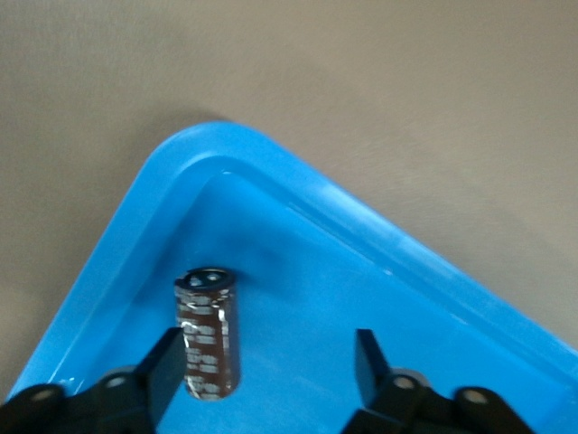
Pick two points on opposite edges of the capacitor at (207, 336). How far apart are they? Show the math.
Real size ≈ 6.4 cm
Endpoints: (204, 267), (211, 401)
Size in pixels = √((211 - 204)² + (401 - 267)²) = 134 px
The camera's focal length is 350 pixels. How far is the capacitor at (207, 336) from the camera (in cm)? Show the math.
Distance = focal length · real size / size in pixels = 350 · 6.4 / 134 = 16.7 cm
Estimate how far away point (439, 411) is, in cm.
10.3
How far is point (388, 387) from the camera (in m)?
0.108
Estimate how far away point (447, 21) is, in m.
0.167
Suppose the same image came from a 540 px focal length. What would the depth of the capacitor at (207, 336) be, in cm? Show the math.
Distance = focal length · real size / size in pixels = 540 · 6.4 / 134 = 25.8 cm
